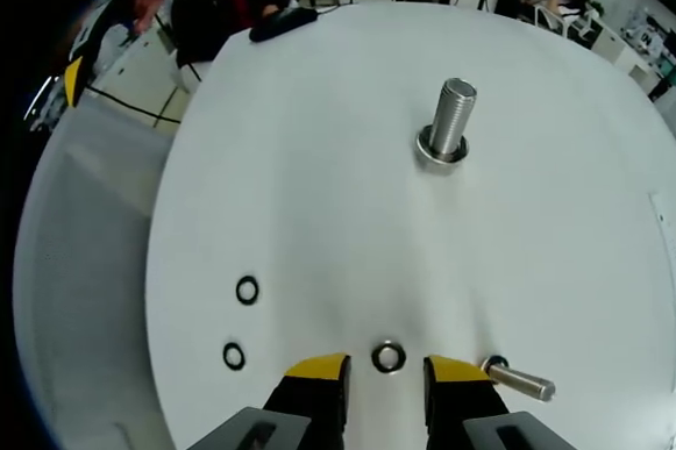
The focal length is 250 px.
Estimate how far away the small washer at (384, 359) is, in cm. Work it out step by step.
Real span ≈ 1.9 cm
Endpoints: (373, 365), (404, 350)
Span in the image = sqrt((404 - 373)^2 + (365 - 350)^2) = 34 px
Distance from the camera = focal length * real span / span in the image = 250 * 1.9 / 34 = 14.0 cm
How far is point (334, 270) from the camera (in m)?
0.143
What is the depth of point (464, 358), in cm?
12.8
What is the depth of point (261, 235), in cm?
15.0
